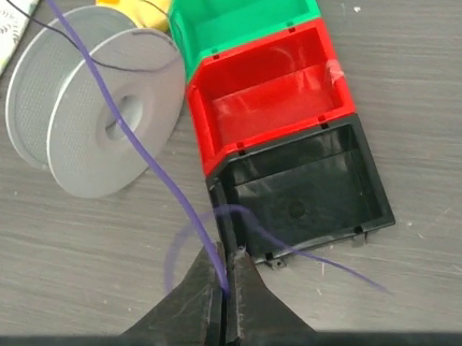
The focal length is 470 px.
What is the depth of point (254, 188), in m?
0.56
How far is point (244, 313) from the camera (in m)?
0.09
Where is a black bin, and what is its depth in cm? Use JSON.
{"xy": [302, 179], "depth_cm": 54.5}
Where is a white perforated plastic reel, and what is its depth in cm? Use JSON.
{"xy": [97, 162], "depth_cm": 50.6}
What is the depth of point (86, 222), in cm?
60.3
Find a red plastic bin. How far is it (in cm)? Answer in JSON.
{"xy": [268, 88], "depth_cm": 58.5}
